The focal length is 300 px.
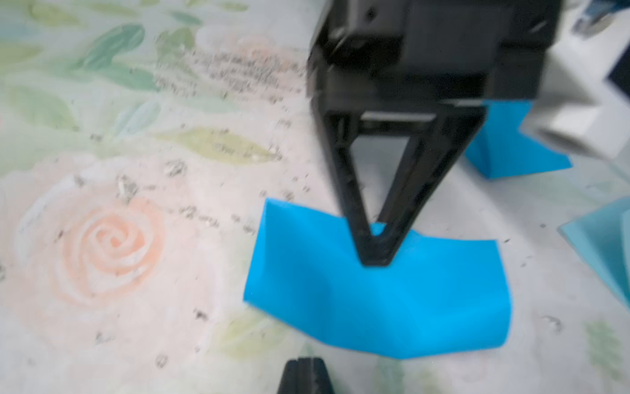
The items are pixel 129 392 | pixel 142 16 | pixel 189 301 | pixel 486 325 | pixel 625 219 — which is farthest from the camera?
pixel 142 16

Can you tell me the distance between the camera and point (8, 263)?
0.109 metres

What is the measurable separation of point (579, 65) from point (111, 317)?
19.9 centimetres

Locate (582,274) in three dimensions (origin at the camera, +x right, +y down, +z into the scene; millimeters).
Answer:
(169, 46, 202)

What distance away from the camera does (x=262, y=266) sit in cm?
13.3

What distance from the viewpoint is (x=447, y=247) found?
0.512 ft

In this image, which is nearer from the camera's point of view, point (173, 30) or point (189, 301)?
point (189, 301)

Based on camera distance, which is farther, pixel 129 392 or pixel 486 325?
pixel 486 325

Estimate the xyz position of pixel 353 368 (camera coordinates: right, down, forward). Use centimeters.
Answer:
(1.5, 6.6, 12.6)

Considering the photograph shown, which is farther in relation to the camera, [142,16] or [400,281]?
[142,16]

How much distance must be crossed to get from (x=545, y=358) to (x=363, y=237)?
0.363 feet

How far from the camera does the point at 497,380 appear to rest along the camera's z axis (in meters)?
0.144

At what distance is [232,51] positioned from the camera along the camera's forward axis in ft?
0.748

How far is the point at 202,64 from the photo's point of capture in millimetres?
209

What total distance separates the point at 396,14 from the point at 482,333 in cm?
13.1

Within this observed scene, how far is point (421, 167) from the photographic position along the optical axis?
5.29 inches

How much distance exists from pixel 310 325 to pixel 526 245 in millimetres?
157

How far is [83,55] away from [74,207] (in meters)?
0.108

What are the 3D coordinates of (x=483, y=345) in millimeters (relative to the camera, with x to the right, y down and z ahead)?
(77, 63, 143)

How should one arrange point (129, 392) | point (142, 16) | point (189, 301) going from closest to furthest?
point (129, 392) < point (189, 301) < point (142, 16)

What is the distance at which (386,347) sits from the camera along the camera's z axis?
13.5cm

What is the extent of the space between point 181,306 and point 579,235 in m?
0.263

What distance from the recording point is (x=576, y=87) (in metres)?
0.127
